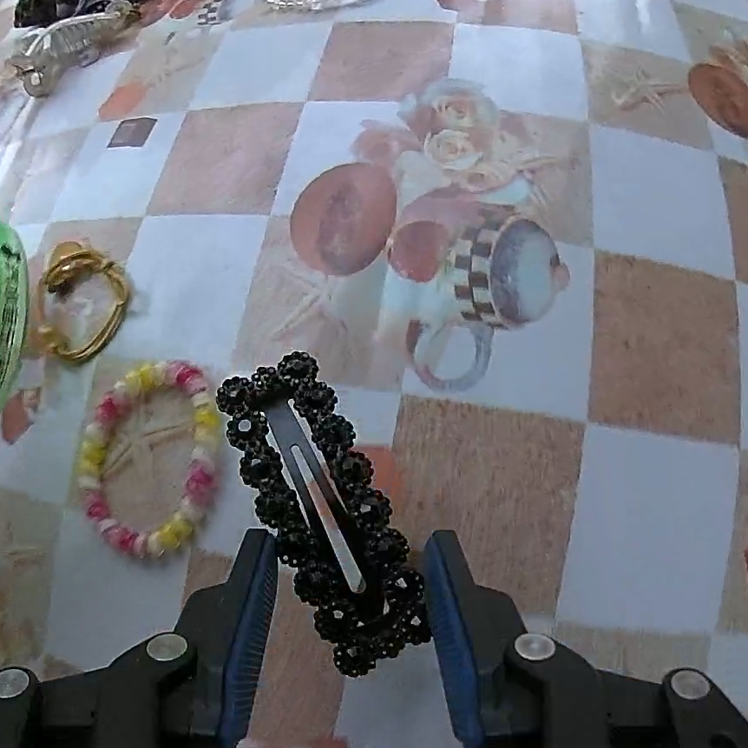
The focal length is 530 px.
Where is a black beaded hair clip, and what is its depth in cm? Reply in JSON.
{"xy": [369, 622], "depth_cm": 12.2}
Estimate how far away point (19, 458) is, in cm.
21.0
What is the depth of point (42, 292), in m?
0.23
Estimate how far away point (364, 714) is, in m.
0.16
